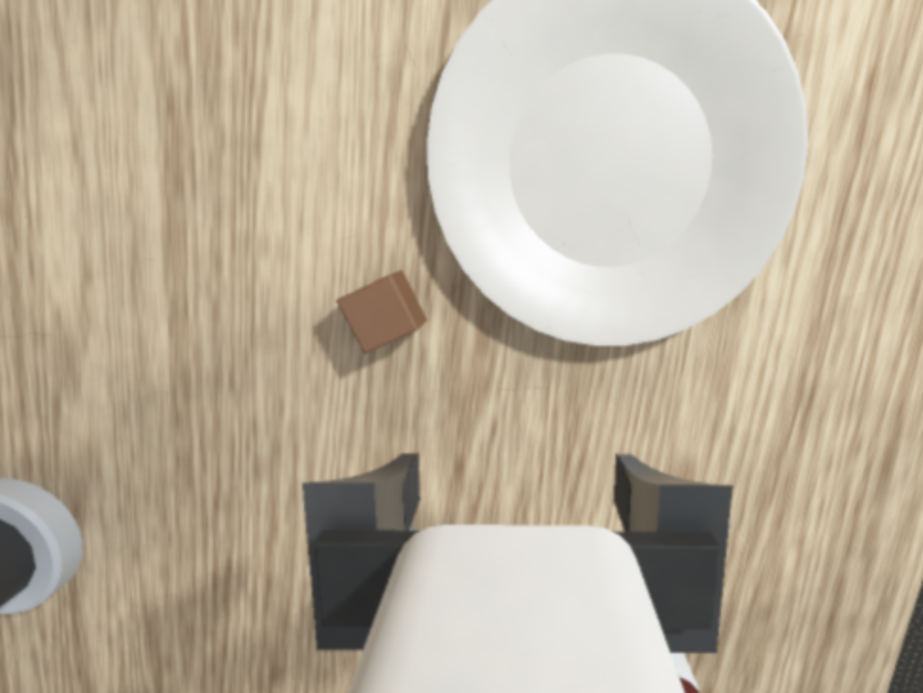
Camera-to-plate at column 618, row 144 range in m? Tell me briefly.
Somewhere near 0.297 m.
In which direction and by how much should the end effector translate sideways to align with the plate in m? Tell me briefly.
Approximately 0.058 m right.
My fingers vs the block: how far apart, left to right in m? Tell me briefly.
Approximately 0.075 m left.
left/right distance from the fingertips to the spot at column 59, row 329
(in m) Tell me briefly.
Probably 0.286 m left.
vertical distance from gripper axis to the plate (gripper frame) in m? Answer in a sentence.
Nudge it 0.126 m up.
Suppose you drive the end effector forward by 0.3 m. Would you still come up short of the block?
No.
